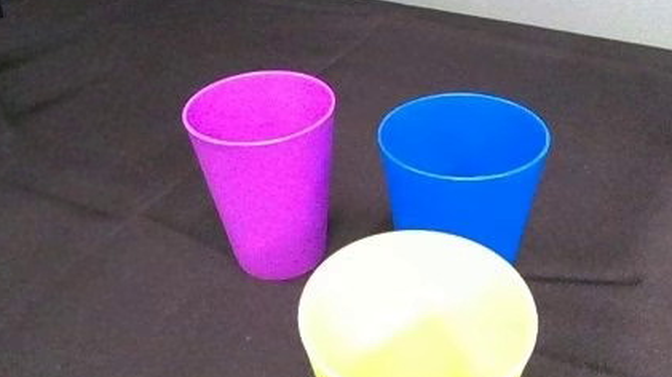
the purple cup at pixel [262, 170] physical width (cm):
5
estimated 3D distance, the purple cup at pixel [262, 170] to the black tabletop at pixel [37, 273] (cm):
14
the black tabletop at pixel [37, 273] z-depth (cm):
31
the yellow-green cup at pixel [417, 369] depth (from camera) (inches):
8
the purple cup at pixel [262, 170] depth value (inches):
10
